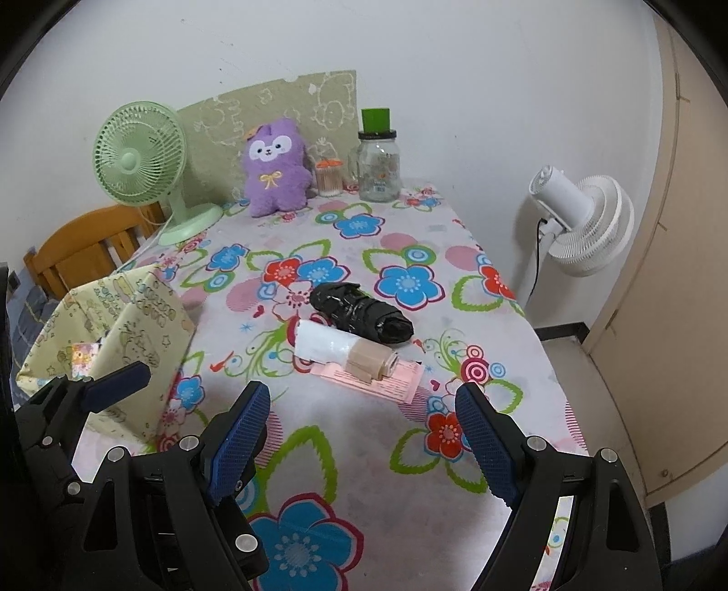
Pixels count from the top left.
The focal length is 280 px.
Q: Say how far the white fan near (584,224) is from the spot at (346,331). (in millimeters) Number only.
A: 617
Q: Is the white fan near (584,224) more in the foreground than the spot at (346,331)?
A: No.
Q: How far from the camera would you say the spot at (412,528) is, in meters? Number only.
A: 0.143
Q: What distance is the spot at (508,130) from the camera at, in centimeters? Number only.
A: 52.3
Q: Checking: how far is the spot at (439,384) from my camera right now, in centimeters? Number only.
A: 22.6
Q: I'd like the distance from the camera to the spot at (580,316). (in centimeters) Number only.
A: 101.1
